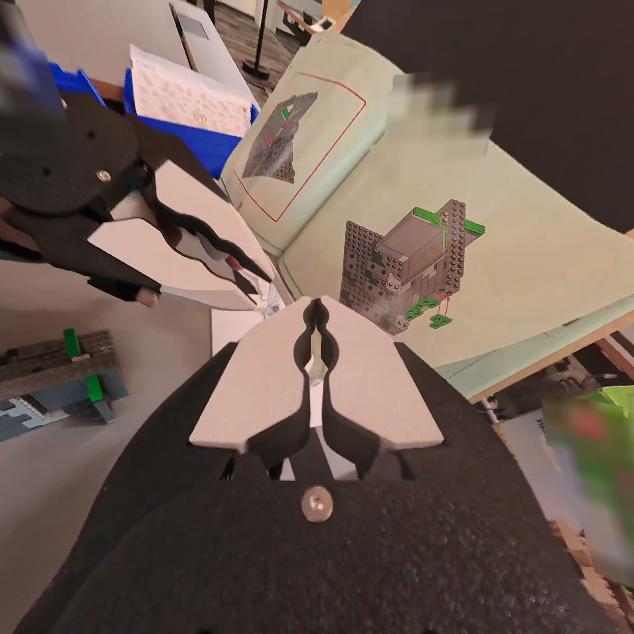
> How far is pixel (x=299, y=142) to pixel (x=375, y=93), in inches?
2.8 inches
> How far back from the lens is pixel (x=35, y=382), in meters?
0.221 meters
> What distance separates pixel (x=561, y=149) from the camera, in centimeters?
15.0 centimeters
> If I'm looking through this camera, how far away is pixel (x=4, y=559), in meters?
0.211 meters
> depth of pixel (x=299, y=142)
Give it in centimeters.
23.8 centimeters
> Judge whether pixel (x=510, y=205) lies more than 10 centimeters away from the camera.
Yep
